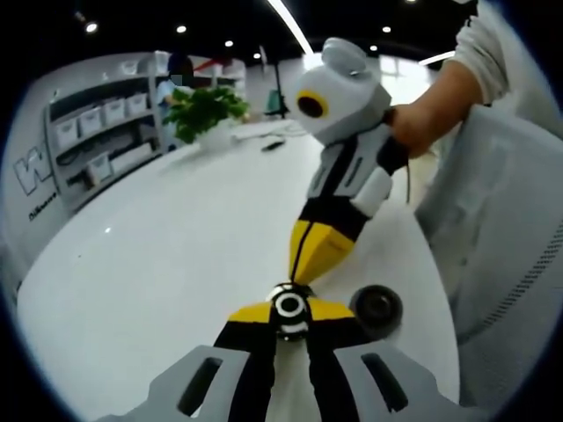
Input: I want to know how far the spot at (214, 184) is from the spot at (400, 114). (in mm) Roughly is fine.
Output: 368 millimeters.
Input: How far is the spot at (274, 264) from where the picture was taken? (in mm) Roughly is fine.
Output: 182 millimeters.
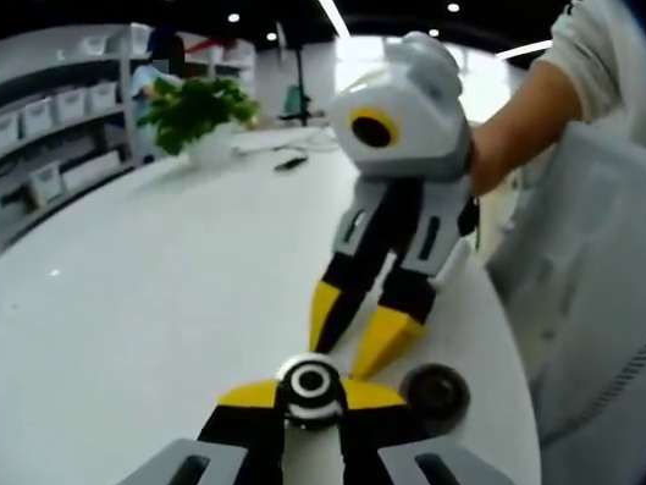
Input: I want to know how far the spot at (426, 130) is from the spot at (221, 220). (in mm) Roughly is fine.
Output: 306 millimeters.
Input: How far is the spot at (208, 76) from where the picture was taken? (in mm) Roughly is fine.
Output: 2715 millimeters.
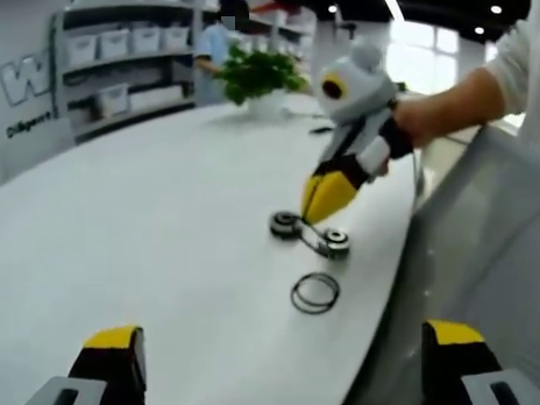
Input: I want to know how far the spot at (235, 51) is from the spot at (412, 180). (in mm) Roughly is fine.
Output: 796 millimeters.
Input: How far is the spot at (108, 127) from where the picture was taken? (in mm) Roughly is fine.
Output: 2165 millimeters.
